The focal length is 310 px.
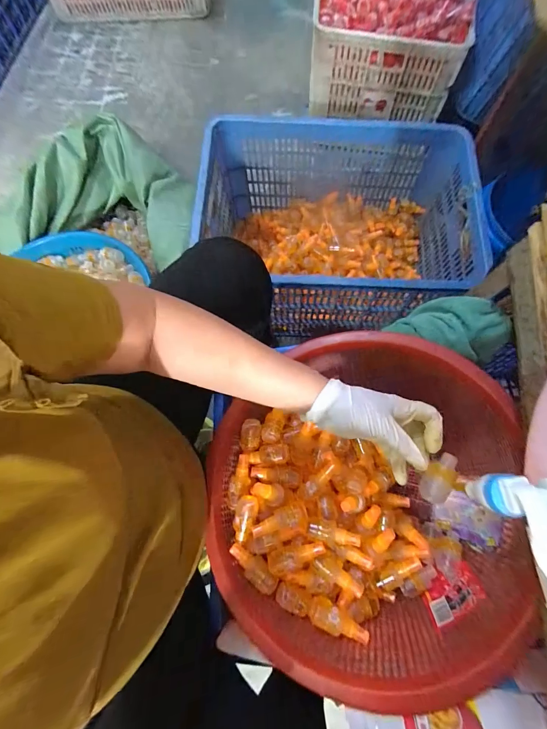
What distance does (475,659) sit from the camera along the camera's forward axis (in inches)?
11.96

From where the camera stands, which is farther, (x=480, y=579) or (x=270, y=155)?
(x=270, y=155)

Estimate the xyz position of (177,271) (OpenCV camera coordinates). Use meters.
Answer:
(-0.138, -0.137, 0.468)

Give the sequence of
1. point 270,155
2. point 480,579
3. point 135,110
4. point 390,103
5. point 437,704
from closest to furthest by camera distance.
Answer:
point 437,704
point 480,579
point 270,155
point 390,103
point 135,110

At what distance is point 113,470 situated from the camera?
0.257 meters

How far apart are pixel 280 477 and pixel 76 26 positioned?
1782 mm

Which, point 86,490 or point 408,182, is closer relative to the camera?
point 86,490

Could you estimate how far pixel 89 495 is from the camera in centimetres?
22.5

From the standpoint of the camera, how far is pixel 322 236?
896mm

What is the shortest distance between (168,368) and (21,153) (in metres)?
1.300

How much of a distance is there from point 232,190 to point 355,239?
0.373m

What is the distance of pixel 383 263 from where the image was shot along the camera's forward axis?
2.863ft

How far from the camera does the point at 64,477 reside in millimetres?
211

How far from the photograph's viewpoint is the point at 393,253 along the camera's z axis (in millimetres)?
889

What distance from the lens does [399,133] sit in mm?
715

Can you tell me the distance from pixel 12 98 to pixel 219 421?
4.999ft

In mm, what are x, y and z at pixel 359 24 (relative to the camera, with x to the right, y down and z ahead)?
(228, -881, 794)

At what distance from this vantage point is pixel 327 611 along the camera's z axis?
39.0 cm

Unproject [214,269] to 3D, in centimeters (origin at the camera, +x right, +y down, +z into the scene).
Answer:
(-8.6, -14.3, 47.5)

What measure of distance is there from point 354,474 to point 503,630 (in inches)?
8.73

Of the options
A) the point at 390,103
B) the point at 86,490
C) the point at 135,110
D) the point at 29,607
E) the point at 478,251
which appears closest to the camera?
the point at 29,607

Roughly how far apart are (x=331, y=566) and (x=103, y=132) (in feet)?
3.835
